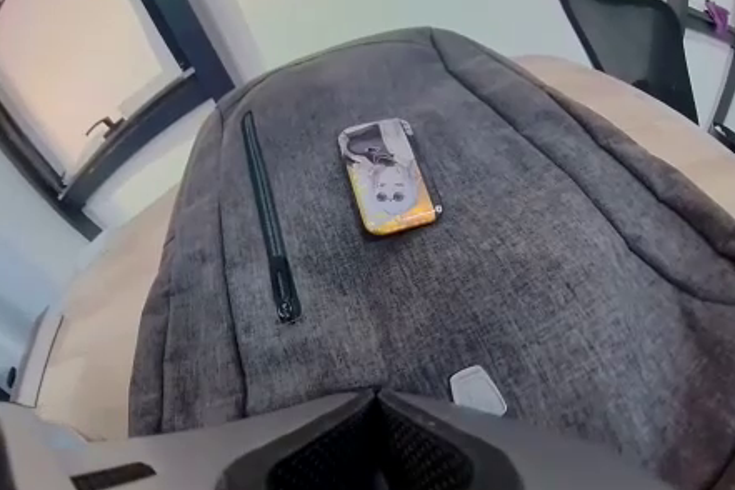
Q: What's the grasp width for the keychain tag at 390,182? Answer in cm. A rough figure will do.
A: To fit around the keychain tag at 390,182, the fingers should spread 4 centimeters.
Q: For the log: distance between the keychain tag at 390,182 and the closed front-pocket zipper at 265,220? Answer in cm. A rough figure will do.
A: The Euclidean distance from the keychain tag at 390,182 to the closed front-pocket zipper at 265,220 measures 8 centimeters.
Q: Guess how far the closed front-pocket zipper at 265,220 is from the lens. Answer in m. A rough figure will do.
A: In camera coordinates, the closed front-pocket zipper at 265,220 has a depth of 0.15 meters.
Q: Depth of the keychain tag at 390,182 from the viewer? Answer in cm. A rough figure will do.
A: The keychain tag at 390,182 has a depth from the camera of 13 centimeters.
